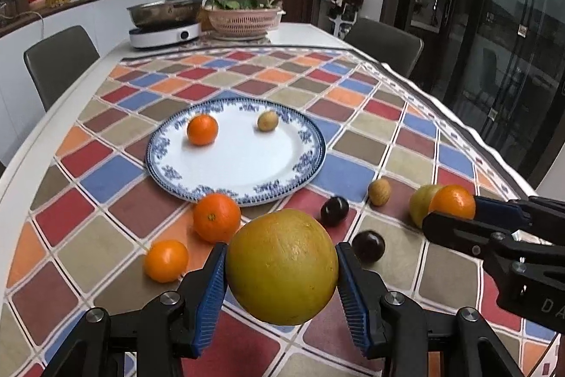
> check: width of the big yellow citrus at <282, 267> < 3 cm? Answer in JSON.
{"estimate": false}
> What's the depth to the blue-rimmed plate at <236, 185> (centimetres)? Answer in JSON.
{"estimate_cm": 26.8}
> Which is nearer to us in this shot, the big yellow citrus at <282, 267> or the small tan fruit at <268, 121>? Answer in JSON.
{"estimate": "big yellow citrus"}
